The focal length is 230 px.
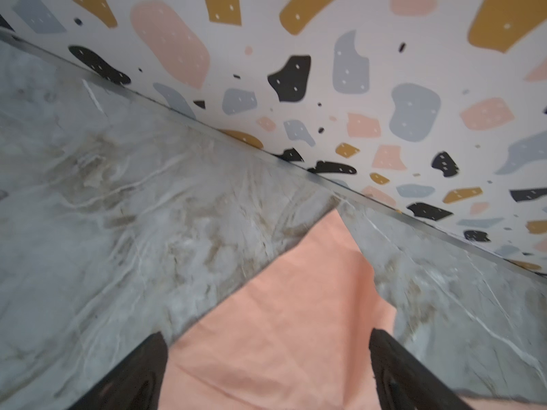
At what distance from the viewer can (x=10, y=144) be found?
0.173m

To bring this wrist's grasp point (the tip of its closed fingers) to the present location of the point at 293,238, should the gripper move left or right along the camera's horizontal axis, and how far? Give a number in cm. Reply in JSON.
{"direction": "right", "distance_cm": 2.3}

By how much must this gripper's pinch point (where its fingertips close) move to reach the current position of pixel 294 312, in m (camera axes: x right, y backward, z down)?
(0.022, -0.125, 0.041)

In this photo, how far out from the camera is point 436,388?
6.2 centimetres

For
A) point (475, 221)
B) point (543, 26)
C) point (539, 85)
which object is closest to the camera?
point (543, 26)

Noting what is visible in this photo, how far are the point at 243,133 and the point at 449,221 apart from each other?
0.986ft

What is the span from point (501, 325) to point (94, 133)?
0.517m

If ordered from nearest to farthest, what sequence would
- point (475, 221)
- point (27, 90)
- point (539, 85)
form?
point (539, 85), point (27, 90), point (475, 221)

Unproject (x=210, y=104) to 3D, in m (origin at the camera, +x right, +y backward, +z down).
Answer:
(-0.061, -0.224, -0.090)

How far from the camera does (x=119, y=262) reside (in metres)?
0.178

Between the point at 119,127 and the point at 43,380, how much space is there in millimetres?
184

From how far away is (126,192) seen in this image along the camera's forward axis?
0.631 ft

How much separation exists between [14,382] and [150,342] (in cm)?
14.8

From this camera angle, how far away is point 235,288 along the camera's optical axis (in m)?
0.204

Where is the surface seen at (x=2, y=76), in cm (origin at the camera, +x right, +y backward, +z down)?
(-21.4, -18.3, -9.6)

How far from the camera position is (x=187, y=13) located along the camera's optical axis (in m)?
0.155

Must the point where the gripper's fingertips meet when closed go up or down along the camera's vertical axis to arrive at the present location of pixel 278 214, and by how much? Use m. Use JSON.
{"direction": "up", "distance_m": 0.045}

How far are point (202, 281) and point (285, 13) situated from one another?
190 mm

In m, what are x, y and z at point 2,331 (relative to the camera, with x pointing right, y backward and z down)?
(-0.180, -0.146, 0.079)

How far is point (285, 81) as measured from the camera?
7.25 inches

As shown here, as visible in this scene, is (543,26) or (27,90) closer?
(543,26)

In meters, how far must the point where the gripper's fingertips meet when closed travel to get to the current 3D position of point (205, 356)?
0.121

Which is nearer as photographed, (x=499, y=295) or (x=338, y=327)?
(x=338, y=327)

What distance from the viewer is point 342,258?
250 mm

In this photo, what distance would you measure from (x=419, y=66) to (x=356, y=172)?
12.7cm

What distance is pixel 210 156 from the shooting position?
226 mm
